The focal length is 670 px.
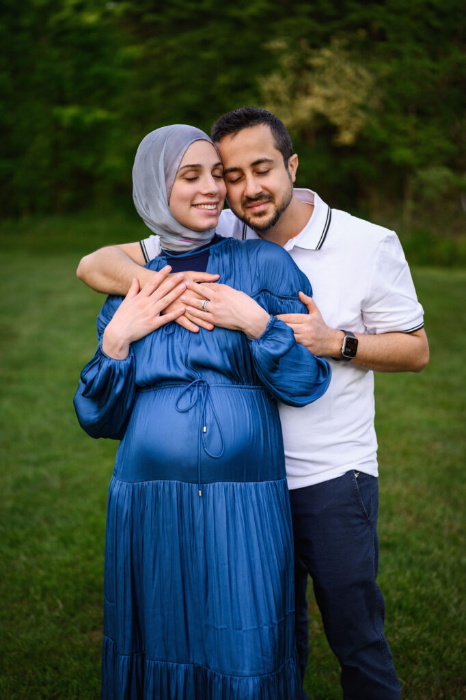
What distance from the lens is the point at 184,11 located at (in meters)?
20.3

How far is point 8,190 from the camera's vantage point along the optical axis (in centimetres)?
2427

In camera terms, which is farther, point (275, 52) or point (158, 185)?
point (275, 52)

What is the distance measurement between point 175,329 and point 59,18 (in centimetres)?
2336

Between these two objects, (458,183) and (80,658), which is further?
(458,183)

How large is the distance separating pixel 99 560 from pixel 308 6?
16192 mm

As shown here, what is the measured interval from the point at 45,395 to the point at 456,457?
4333 millimetres

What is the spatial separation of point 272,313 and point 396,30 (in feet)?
42.0

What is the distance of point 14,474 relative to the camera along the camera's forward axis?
545 cm

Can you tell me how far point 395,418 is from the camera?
6.56m

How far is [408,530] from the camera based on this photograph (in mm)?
4480

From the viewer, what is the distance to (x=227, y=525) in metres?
2.01

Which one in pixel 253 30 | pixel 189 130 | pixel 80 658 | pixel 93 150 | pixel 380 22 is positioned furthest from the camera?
pixel 93 150

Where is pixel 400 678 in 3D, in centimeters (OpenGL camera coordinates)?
(77, -151, -309)

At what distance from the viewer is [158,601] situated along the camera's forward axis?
207 centimetres

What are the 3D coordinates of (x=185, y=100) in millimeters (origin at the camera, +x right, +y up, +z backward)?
(-1530, 8022, -21625)

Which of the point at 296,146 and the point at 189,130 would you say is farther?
the point at 296,146

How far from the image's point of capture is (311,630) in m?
3.54

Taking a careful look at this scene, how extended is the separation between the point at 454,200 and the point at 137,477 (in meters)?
14.7

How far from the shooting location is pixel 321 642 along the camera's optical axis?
3.43 meters

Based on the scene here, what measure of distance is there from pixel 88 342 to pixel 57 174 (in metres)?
16.8

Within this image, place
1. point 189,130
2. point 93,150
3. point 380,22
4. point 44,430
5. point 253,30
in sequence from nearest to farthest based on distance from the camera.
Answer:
point 189,130 < point 44,430 < point 380,22 < point 253,30 < point 93,150

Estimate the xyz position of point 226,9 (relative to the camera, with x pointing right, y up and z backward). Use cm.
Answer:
(-19, 994, -1964)
